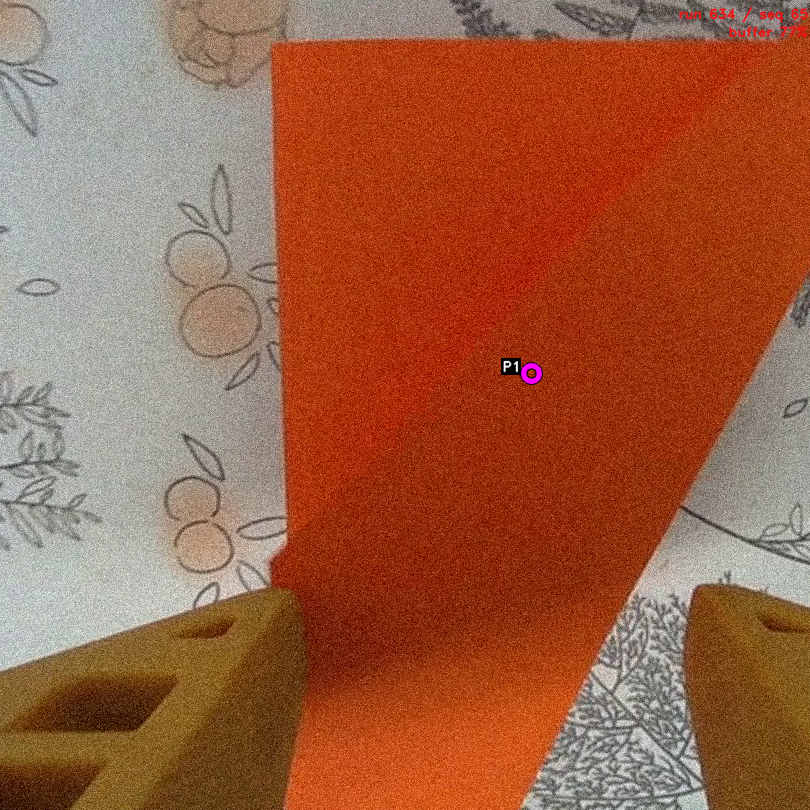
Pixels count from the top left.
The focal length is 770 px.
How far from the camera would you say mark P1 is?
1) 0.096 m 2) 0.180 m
1
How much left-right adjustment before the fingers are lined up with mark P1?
Right by 0.004 m.
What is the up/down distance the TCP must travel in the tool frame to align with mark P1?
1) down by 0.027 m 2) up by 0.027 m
2
